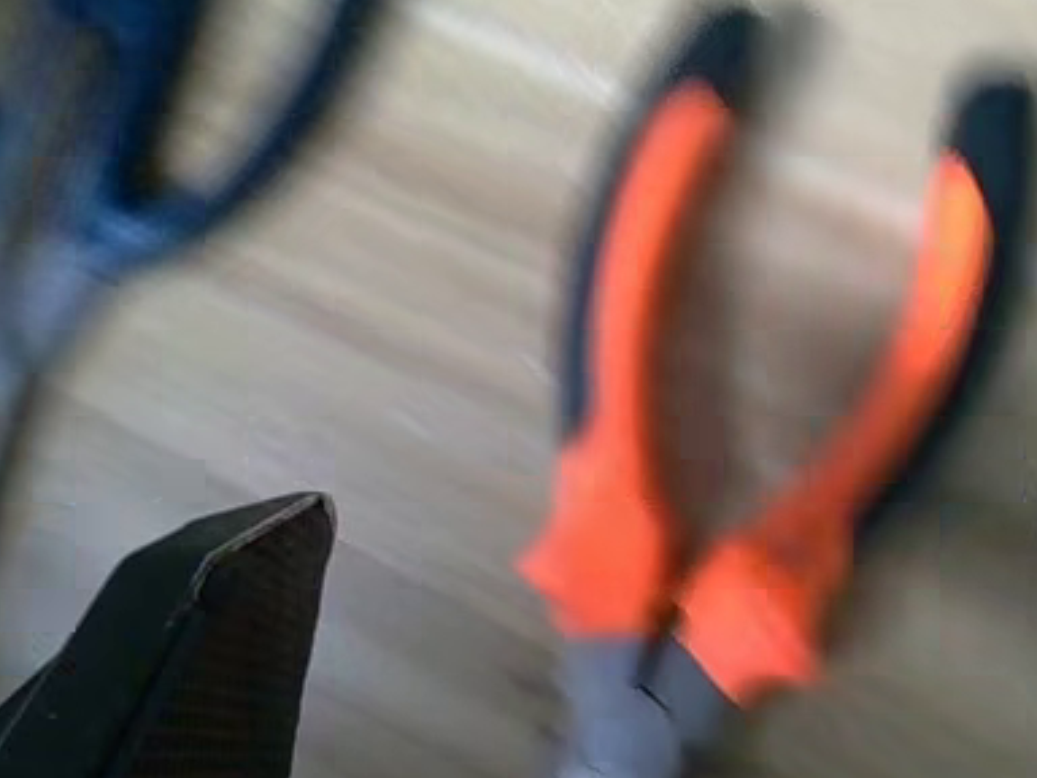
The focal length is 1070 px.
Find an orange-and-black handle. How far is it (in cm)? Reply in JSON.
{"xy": [603, 560], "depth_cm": 15.1}
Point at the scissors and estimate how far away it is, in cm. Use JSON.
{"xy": [39, 163], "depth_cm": 18.3}
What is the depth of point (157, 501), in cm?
18.1
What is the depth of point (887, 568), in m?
0.155
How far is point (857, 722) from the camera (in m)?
0.154
